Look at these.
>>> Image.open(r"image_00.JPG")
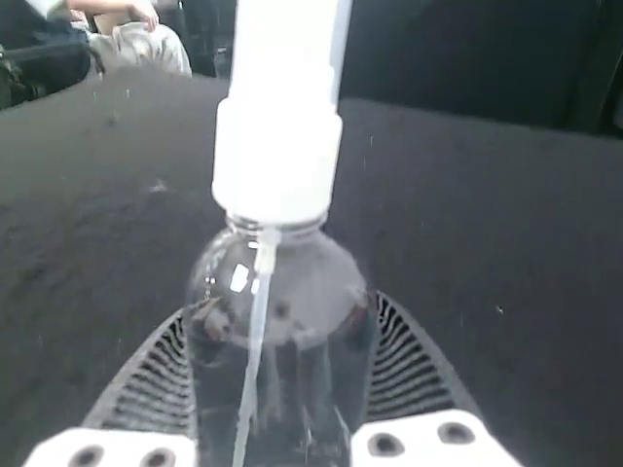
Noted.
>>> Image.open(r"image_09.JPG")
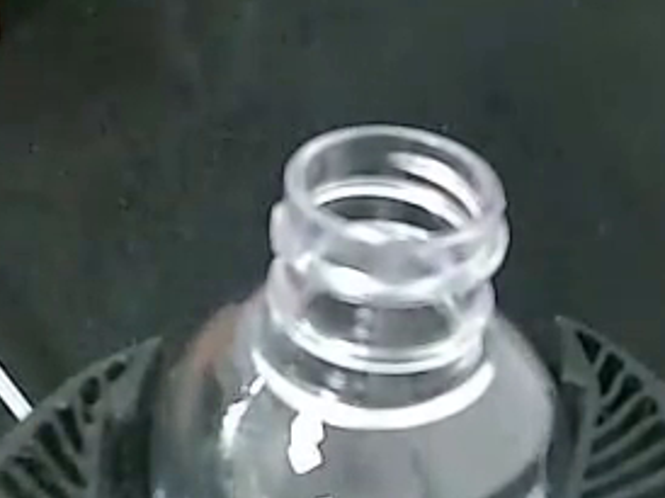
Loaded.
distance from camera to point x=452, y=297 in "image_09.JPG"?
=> About 10.5 cm
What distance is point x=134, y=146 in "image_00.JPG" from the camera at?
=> About 40.9 cm
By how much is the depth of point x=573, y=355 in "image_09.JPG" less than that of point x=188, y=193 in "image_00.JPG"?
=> 20.4 cm
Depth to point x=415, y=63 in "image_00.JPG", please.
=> About 64.4 cm
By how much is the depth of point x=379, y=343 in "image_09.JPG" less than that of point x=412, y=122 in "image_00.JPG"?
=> 29.1 cm
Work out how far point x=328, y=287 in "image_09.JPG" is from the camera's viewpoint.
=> About 10.5 cm
